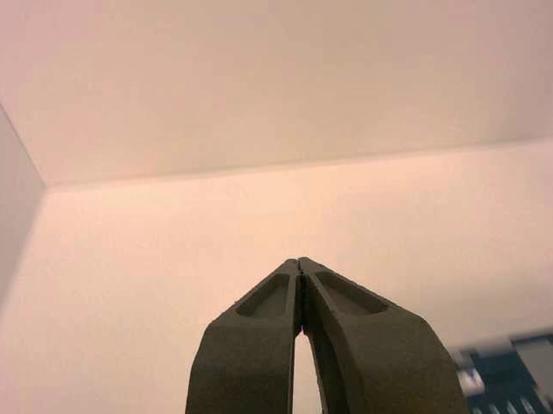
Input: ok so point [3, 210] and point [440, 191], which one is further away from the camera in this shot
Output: point [440, 191]
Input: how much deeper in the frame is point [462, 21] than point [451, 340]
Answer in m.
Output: 0.068
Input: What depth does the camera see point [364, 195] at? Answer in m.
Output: 0.604
